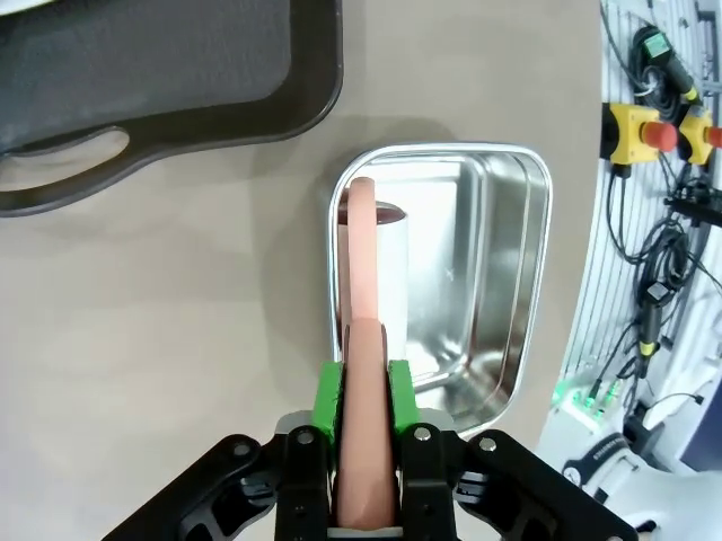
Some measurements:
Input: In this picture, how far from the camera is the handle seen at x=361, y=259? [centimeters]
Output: 16.3 cm from the camera.
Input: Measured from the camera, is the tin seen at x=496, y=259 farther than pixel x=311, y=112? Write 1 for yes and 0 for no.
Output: 1
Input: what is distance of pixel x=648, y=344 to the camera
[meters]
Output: It's roughly 0.645 m from the lens.
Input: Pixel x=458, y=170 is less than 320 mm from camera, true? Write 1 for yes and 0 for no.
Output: 1
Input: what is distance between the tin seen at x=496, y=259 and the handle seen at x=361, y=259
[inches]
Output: I'd say 5.1 in.
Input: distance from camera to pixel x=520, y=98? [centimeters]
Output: About 24.2 cm from the camera.
